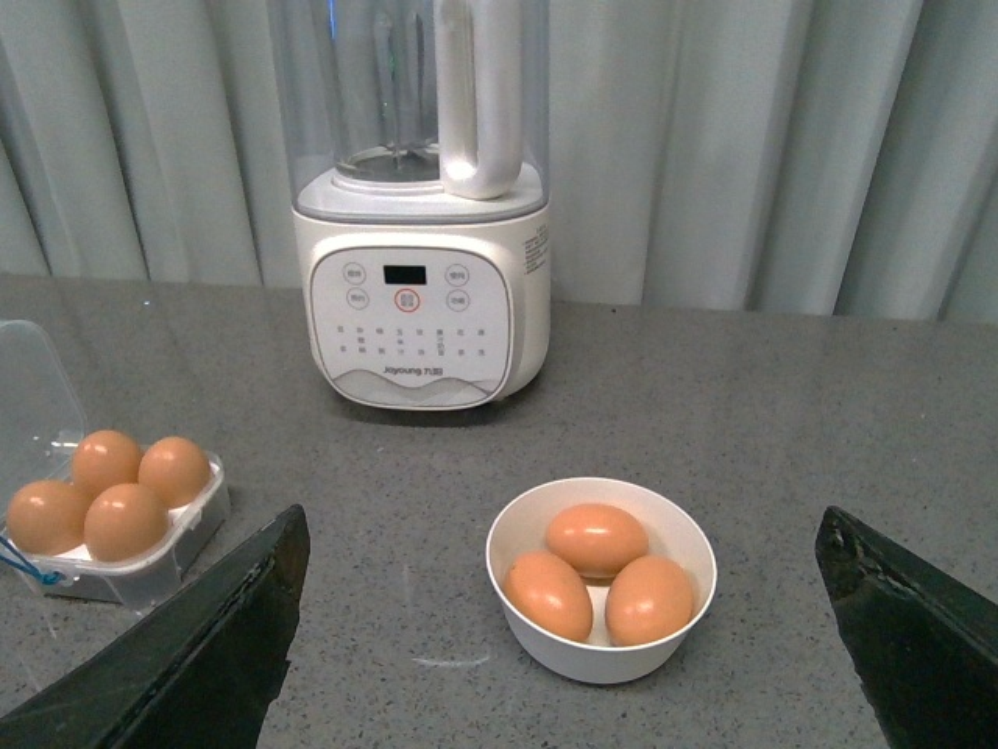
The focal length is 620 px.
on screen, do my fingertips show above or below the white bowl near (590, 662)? above
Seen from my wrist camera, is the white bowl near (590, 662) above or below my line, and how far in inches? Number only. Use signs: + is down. 7.5
